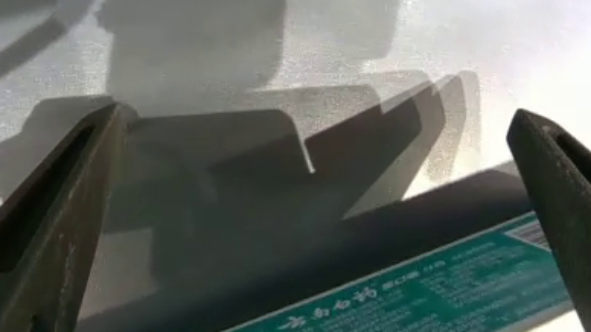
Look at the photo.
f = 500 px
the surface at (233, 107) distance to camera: 13.2 cm.
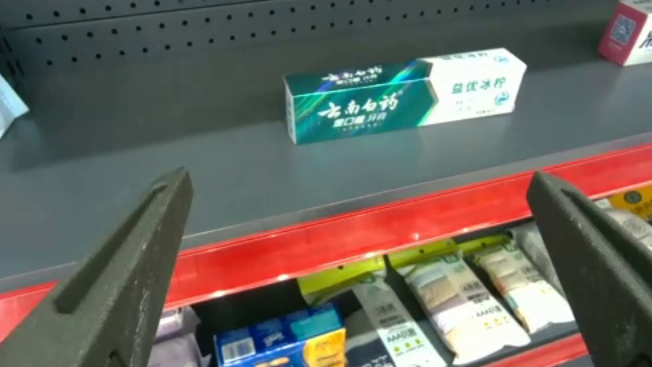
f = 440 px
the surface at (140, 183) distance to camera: 35.5 cm.
